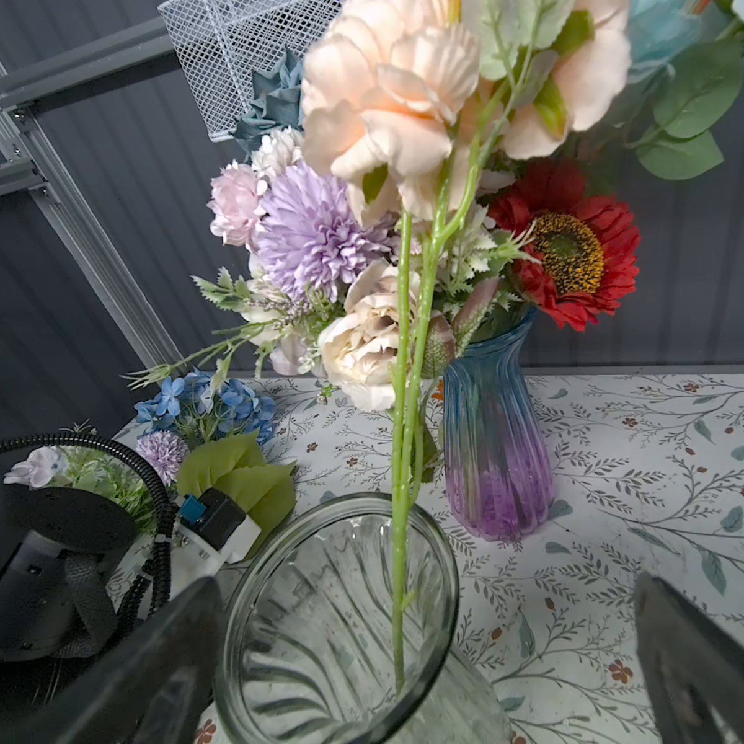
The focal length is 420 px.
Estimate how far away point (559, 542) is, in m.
0.392
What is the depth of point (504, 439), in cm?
34.2
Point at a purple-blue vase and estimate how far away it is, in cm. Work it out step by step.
Position in the image: (496, 453)
Opposite edges: (443, 432), (537, 422)
Apparent span = √((537 - 443)² + (432 - 422)²) = 95 px
Actual span ≈ 8.2 cm
Distance = focal length · actual span / apparent span = 420 · 8.2 / 95 = 36.3 cm
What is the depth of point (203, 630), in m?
0.081
